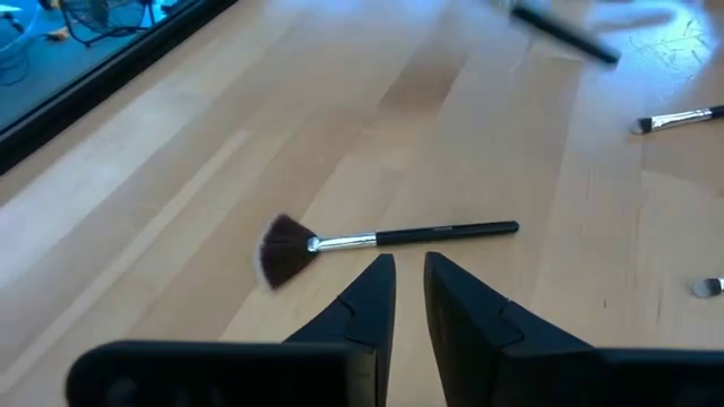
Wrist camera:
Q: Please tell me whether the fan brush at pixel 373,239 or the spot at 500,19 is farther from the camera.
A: The spot at 500,19 is further.
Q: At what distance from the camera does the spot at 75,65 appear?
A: Close to 220.8cm.
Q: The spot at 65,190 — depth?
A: That's 26.8cm.
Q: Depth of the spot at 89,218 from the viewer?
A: 24.9cm from the camera.
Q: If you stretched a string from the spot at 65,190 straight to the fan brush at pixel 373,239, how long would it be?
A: Best guess: 23.4cm.
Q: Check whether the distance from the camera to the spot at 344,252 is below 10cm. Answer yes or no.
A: no
